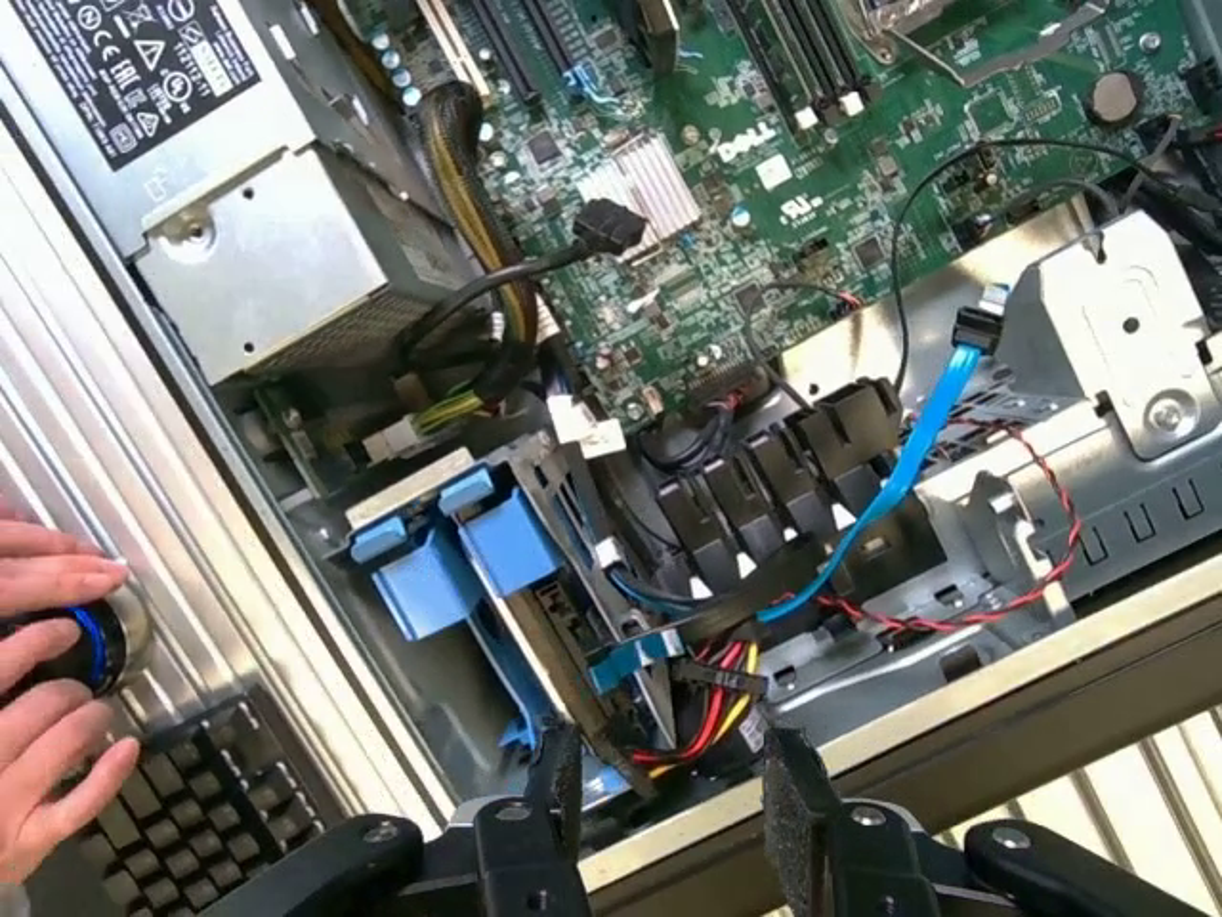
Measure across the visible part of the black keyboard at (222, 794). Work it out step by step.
Physical span ~ 12.2 cm
Opposite edges: (104, 871), (298, 746)
Span in pixels = sqrt((298 - 104)**2 + (871 - 746)**2) = 231 px
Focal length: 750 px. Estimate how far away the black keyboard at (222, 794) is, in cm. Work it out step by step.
Distance from the camera = focal length * physical span / span in pixels = 750 * 12.2 / 231 = 39.6 cm
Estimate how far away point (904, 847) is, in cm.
8.8
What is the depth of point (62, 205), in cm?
21.0
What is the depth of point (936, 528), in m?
0.286
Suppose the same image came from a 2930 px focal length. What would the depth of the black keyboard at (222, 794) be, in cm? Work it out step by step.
Distance from the camera = focal length * physical span / span in pixels = 2930 * 12.2 / 231 = 154.7 cm
